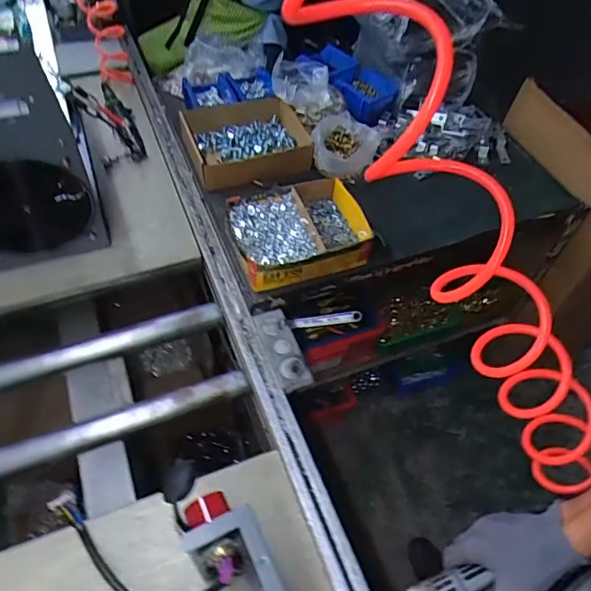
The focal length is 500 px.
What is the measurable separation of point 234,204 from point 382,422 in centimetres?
89.4

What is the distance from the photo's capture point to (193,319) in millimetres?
882

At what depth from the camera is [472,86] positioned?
4.393ft

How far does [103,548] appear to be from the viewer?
0.650 m

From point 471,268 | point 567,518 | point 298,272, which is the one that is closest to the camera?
point 471,268

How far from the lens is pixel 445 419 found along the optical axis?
5.121ft

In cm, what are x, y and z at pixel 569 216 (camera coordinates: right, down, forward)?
(58.8, -17.0, 107.6)

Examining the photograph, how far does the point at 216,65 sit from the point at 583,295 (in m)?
1.049

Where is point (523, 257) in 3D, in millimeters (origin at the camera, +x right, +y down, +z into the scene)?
(532, -88, 1171)

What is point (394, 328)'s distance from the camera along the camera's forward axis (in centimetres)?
127.1

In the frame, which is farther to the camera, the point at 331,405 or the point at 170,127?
the point at 331,405

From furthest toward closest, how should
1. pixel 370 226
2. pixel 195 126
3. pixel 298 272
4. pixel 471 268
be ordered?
pixel 195 126
pixel 370 226
pixel 298 272
pixel 471 268

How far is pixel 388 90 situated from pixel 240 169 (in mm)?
417

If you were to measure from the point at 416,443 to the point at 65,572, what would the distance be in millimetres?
1115

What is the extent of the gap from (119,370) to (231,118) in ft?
1.982

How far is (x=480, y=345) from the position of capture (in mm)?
460

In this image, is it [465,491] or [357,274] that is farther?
[465,491]

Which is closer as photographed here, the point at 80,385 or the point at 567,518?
the point at 567,518

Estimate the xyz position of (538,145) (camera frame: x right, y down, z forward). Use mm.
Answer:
(535, -332, 1105)

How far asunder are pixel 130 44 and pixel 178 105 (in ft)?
0.978

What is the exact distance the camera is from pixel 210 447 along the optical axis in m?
1.356

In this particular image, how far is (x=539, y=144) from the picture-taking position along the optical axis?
1.102m

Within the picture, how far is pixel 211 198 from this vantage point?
1037mm
